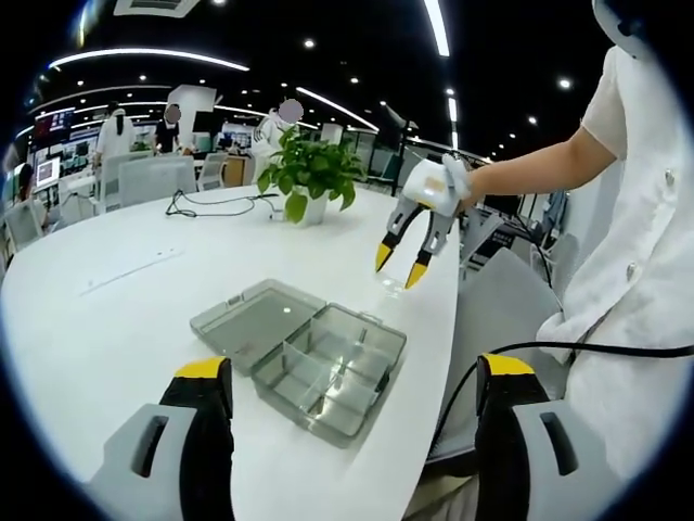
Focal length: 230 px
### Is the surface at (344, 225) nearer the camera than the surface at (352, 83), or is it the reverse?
surface at (344, 225)

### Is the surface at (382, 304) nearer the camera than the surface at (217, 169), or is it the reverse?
surface at (382, 304)

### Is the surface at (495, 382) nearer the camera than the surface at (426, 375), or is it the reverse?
surface at (495, 382)

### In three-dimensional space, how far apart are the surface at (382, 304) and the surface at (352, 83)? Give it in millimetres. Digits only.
4868

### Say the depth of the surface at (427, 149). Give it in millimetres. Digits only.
4998

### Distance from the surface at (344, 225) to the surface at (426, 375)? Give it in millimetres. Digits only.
632

